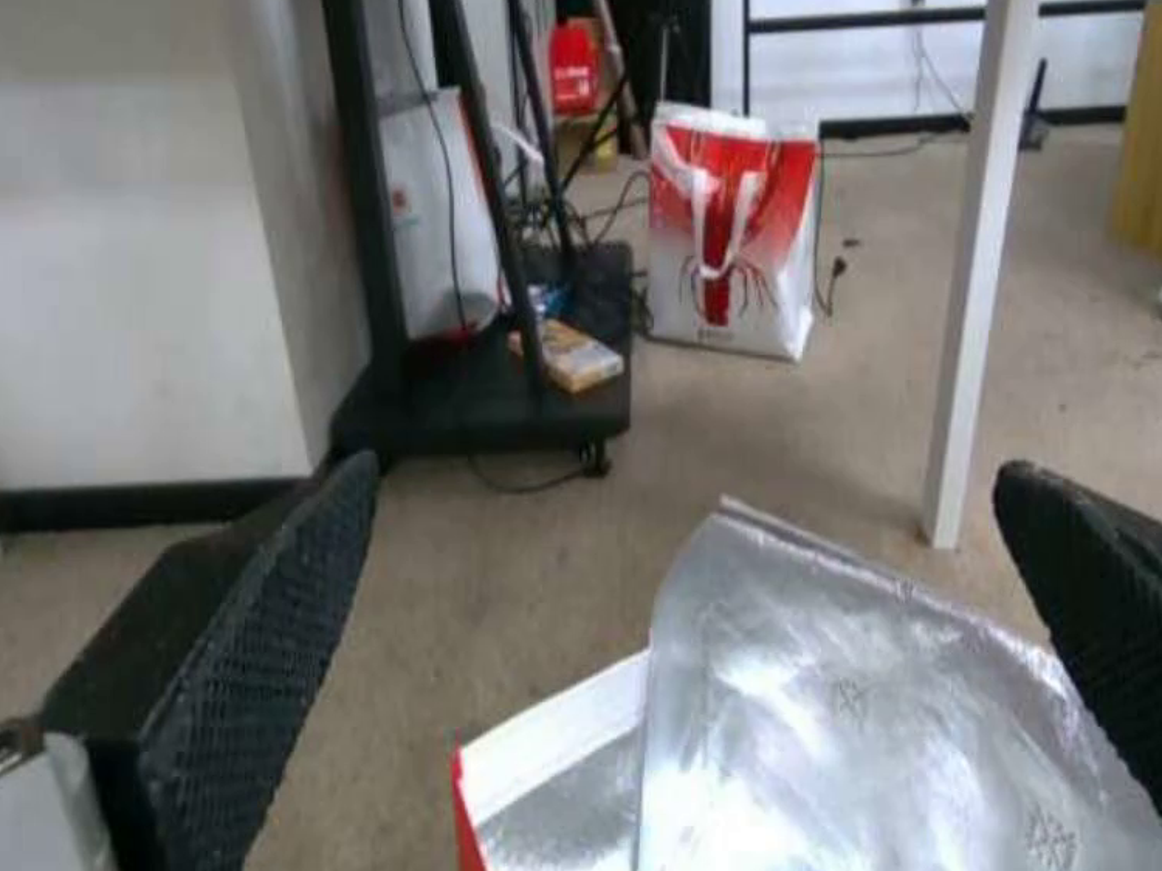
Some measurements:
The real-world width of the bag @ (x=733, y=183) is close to 0.9 ft.
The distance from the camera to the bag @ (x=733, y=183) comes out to 4.0 ft.
